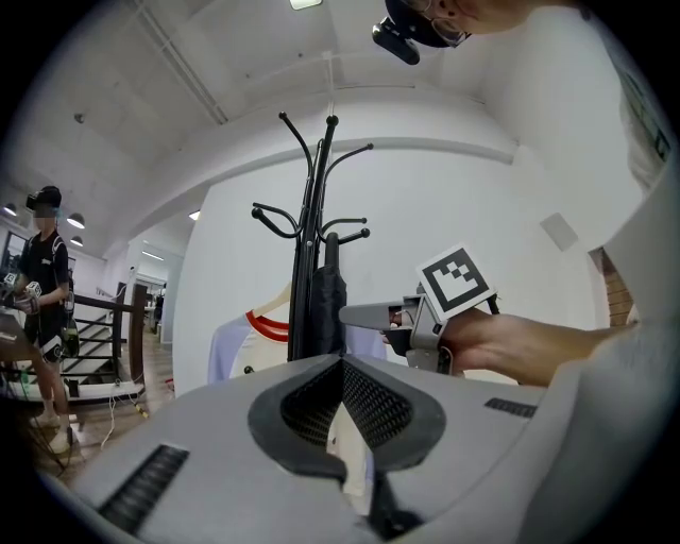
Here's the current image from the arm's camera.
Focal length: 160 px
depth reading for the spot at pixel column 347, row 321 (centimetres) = 21.0
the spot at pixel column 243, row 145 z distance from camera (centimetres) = 111.6
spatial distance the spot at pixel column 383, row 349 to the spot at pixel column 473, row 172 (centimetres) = 111.6
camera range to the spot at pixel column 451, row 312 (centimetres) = 13.7
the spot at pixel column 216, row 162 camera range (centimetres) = 114.6
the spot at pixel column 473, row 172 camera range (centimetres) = 72.1
